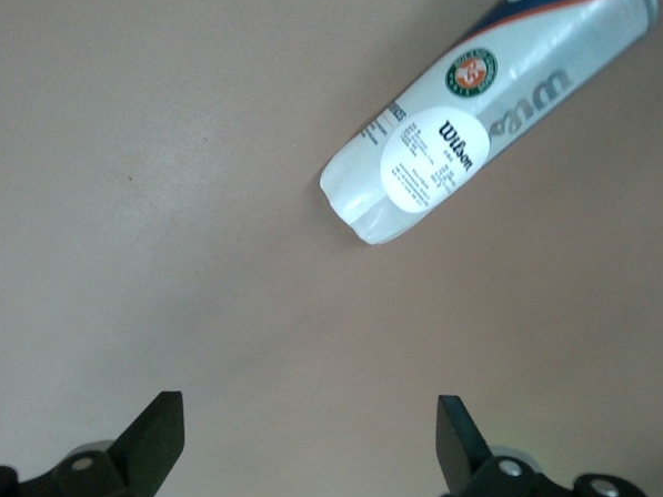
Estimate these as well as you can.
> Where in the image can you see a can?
468,132
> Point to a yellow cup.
no yellow cup in view
